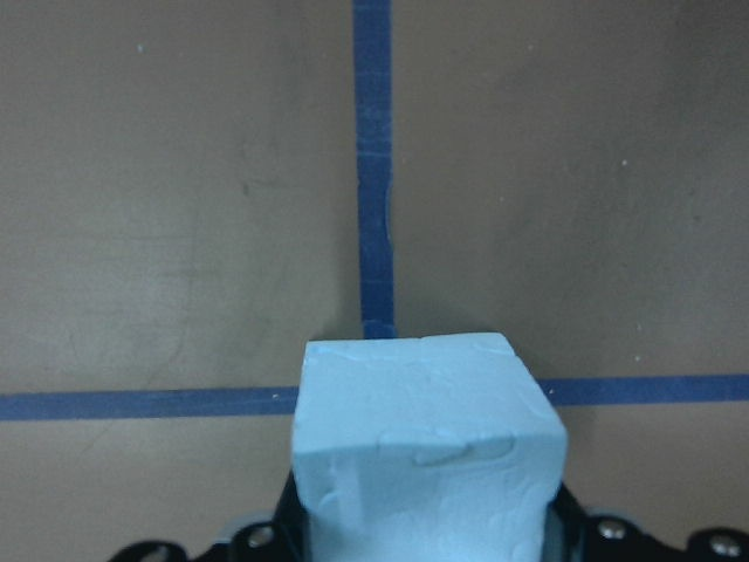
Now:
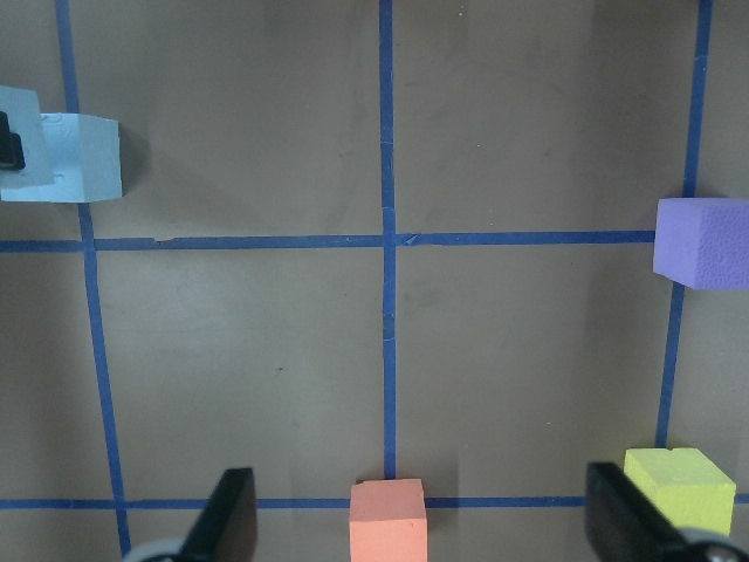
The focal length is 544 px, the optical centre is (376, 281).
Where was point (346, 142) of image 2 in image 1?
[262, 153]
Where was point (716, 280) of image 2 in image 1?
out of view
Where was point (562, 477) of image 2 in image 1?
out of view
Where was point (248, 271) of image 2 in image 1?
[35, 467]
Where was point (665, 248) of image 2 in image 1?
out of view
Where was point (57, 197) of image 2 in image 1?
out of view
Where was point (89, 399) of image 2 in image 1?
out of view
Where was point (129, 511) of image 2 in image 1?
out of view
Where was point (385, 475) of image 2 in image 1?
out of view
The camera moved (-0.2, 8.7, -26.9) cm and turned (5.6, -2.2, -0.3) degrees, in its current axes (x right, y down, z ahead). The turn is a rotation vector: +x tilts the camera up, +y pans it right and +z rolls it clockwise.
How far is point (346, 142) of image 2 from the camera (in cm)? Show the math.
Match in image 1: (262, 153)
Lens distortion: small
Corrected for the turn = (262, 153) rotated by (-5.6, 2.2, 0.3) degrees = (286, 208)
Parallax in y = 208 − 142 = 66 px
Pixels from centre = 208 − 281 = -73 px
Depth = (focal length × move down − pixels from centre × move ahead) / parallax = (544 × 8.7 − (-73) × (-26.9)) / 66 = (4732.8 − 1963.7) / 66 = 2769.1 / 66 = 42.0 cm
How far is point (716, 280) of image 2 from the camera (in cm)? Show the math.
Match in image 1: out of view, so can't triangulate
Depth ≈ 38.2 cm
